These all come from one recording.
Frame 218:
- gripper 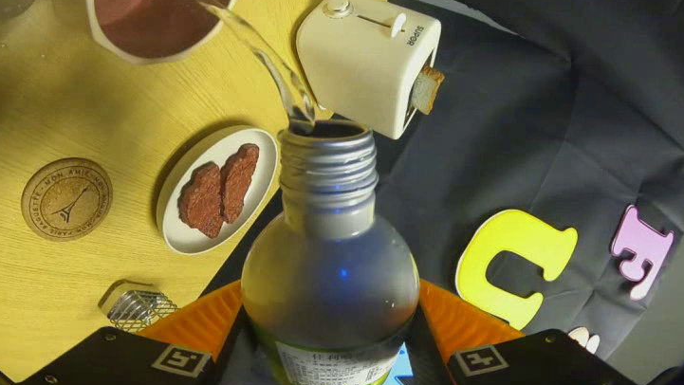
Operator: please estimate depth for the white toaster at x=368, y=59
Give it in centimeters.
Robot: 33.9 cm.
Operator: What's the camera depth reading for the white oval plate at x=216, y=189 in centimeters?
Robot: Roughly 39.0 cm.
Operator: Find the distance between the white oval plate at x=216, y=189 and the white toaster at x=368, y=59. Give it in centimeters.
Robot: Straight line: 27.2 cm.
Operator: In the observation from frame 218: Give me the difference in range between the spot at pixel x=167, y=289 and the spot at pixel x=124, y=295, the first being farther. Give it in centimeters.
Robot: The spot at pixel x=167, y=289 is farther by 12.0 cm.
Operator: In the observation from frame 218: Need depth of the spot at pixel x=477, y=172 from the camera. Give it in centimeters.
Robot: Roughly 67.9 cm from the viewpoint.
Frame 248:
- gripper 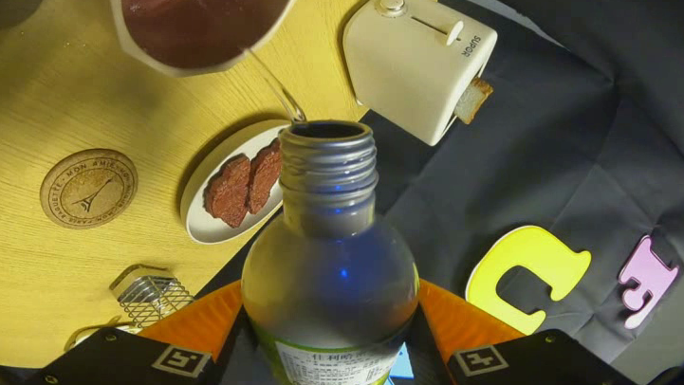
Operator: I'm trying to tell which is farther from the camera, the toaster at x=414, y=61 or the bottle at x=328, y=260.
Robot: The toaster is the farther one.
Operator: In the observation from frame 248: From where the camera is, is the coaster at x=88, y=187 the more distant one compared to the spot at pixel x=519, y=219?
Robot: no
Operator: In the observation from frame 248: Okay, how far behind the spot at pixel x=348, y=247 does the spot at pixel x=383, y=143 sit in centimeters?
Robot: 58.1 cm more distance.
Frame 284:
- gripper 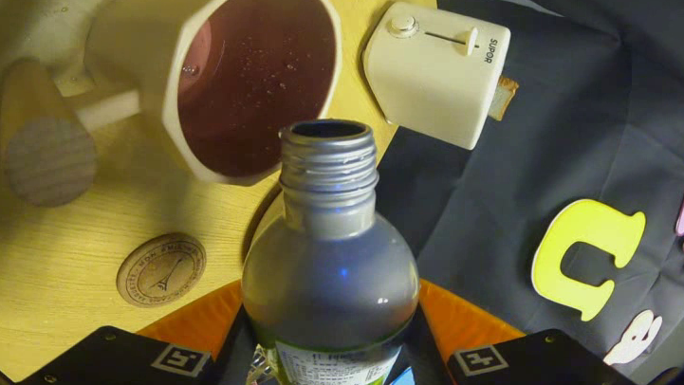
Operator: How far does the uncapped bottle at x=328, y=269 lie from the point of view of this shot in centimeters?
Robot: Estimated at 9.3 cm.
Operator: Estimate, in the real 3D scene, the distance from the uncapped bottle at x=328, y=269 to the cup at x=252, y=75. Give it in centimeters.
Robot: Somewhere around 11.8 cm.
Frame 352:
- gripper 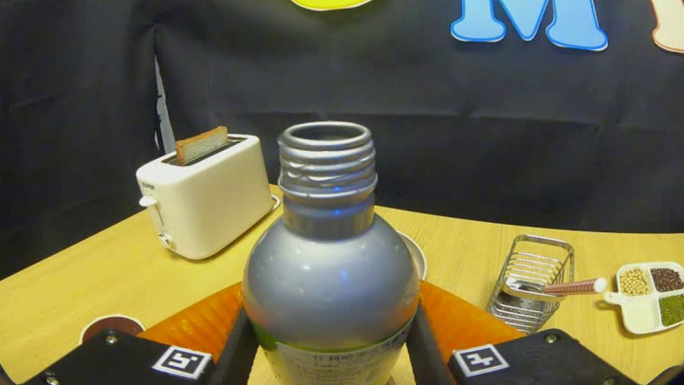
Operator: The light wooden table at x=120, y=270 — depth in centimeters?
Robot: That's 41.8 cm.
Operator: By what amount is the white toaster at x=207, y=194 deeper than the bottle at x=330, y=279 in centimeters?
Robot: Just about 35.0 cm.
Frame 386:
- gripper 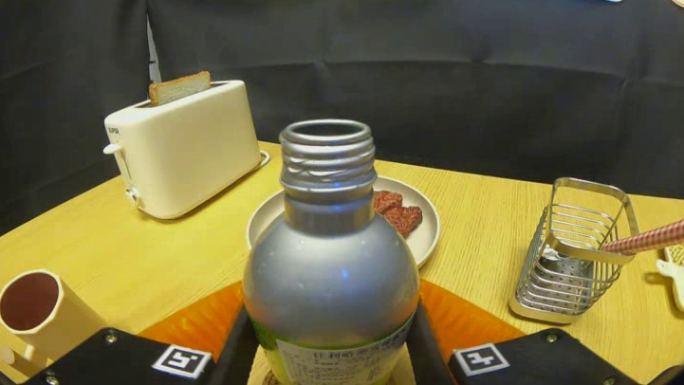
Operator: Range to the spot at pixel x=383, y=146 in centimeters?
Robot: 59.7 cm or so.
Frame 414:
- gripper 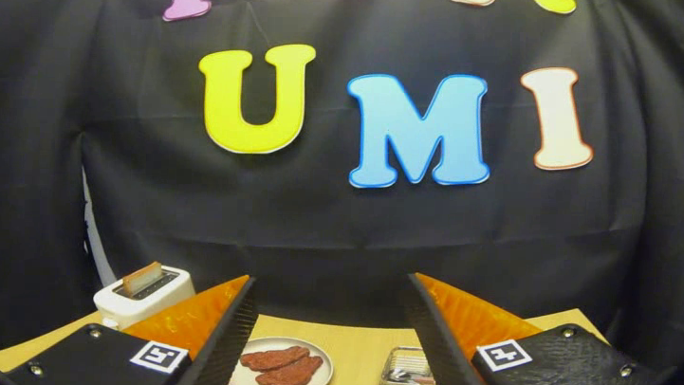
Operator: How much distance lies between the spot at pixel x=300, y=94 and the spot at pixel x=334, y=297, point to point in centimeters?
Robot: Just about 56.7 cm.
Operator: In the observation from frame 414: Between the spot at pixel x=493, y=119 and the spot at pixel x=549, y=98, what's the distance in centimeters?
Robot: About 17.1 cm, straight-line.
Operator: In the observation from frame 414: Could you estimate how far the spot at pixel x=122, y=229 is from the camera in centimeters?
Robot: The spot at pixel x=122, y=229 sits about 81.6 cm away.
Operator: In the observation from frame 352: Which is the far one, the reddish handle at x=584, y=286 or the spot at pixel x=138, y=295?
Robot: The spot at pixel x=138, y=295 sits farther back.
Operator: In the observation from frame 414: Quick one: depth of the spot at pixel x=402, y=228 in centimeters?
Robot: 69.0 cm.
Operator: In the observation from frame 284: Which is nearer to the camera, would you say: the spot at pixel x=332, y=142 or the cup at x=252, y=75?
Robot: The spot at pixel x=332, y=142 is closest.
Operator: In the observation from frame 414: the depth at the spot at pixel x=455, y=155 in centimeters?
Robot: The camera is 65.3 cm from the spot at pixel x=455, y=155.
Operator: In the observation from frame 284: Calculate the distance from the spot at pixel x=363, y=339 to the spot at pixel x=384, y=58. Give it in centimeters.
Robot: Around 35.0 cm, point to point.
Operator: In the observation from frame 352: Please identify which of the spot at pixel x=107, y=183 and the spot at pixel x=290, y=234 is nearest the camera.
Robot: Closer: the spot at pixel x=290, y=234
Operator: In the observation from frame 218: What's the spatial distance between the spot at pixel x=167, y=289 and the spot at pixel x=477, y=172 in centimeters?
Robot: Close to 68.7 cm.
